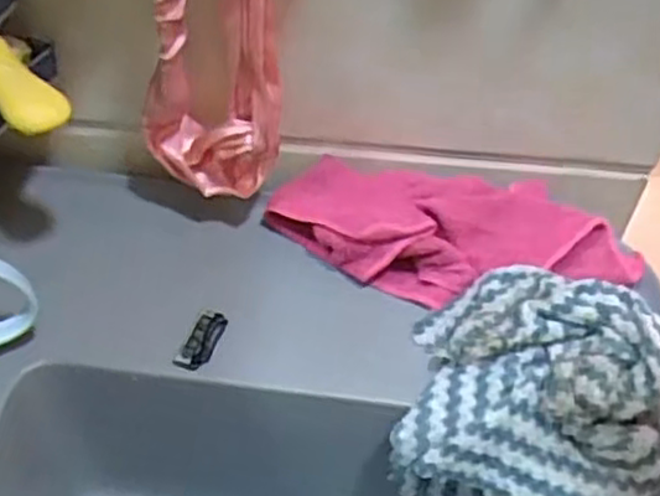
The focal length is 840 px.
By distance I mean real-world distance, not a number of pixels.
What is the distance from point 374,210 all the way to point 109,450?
8.96 inches

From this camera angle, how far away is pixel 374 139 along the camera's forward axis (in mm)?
569

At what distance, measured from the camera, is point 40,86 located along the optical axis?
44.8 centimetres

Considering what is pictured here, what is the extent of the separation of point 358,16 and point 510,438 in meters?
0.25

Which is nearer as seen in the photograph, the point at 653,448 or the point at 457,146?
the point at 653,448

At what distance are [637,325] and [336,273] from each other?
0.602 feet

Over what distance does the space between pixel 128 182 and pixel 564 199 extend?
306 millimetres

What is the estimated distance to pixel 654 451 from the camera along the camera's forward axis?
1.446 ft

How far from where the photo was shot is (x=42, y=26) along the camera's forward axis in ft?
1.72

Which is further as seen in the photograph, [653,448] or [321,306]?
[321,306]

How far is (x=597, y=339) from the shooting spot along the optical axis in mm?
466

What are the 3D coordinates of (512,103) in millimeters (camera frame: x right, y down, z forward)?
(116, -92, 540)

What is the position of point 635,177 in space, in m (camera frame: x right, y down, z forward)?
(0.208, -0.048, 0.579)

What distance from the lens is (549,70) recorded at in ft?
1.70

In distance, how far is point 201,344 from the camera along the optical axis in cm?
49.5

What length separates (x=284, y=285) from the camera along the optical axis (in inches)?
21.47

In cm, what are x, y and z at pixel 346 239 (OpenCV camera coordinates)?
(1.0, -0.5, 52.2)

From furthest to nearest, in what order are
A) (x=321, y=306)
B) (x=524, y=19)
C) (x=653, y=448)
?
1. (x=321, y=306)
2. (x=524, y=19)
3. (x=653, y=448)

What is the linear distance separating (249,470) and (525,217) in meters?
0.24

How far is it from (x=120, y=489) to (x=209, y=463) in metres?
0.07

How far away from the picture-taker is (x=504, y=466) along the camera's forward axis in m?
0.47

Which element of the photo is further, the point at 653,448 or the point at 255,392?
the point at 255,392

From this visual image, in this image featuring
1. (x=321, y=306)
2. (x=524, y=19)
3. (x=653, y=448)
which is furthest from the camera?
(x=321, y=306)
